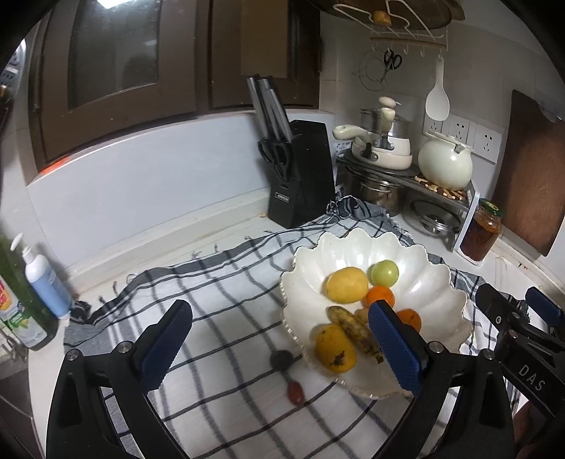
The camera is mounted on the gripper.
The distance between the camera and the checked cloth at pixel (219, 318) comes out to 30 cm.
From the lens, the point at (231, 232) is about 48 cm away.
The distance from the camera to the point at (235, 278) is 37 cm.
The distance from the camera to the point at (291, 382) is 21 cm.
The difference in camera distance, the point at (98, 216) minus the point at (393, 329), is 22 cm.
